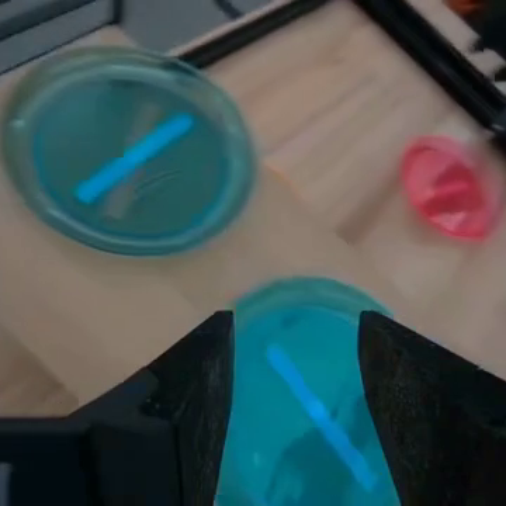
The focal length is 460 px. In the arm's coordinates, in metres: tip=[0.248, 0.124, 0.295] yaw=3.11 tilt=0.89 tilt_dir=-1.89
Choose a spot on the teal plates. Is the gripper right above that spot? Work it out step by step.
Teal plates: at (130, 148)
Going straight down, the gripper lands at: (151, 452)
Offset right in the image ~ -0.051 m
Offset up in the image ~ 0.167 m
Image right, in the arm's axes = (cos(yaw), sin(yaw)) = (cos(3.11), sin(3.11)) = (-1.000, 0.032)
Image up, in the arm's axes = (-sin(yaw), cos(yaw)) = (-0.032, -1.000)
Move = offset right * image right + offset up * image up = -0.051 * (-1.000, 0.032) + 0.167 * (-0.032, -1.000) = (0.046, -0.169) m
Goal = tip + move = (0.248, 0.124) + (0.046, -0.169) = (0.294, -0.045) m
Distance to move = sqrt(0.046**2 + (-0.169)**2) = 0.175 m
Lined up (within 0.02 m)? 0.175 >= 0.02, so no
